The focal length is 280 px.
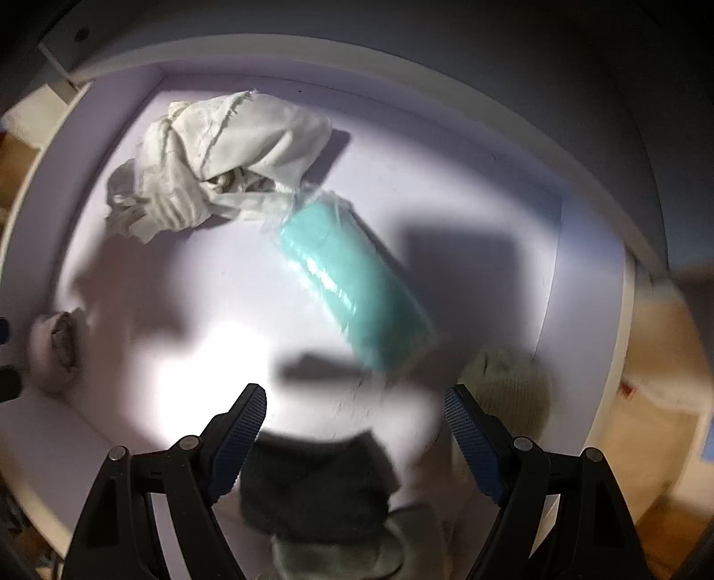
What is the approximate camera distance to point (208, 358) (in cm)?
15.5

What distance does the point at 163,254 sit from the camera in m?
0.158

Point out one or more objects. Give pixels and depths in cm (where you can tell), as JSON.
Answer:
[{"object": "dark grey cloth", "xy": [313, 482]}, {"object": "teal roll", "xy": [352, 285], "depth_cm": 14.0}, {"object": "white cloth", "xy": [222, 156]}]

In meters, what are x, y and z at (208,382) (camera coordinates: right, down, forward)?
(-0.091, 0.045, 0.155)

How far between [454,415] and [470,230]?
0.390 feet

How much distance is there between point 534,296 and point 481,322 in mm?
47

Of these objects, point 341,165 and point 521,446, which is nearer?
point 521,446

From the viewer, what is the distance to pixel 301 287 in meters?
0.158

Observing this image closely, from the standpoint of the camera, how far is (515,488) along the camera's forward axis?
5.0cm

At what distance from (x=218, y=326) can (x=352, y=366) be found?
85mm

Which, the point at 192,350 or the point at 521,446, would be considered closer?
the point at 521,446

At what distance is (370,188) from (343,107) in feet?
0.245

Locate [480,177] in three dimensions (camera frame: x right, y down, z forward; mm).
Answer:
(90, -94, 163)

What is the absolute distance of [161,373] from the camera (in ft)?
0.511

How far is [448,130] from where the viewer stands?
164 mm

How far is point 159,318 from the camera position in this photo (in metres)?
0.157

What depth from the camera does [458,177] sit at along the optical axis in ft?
0.534

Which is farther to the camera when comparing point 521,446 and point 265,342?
point 265,342
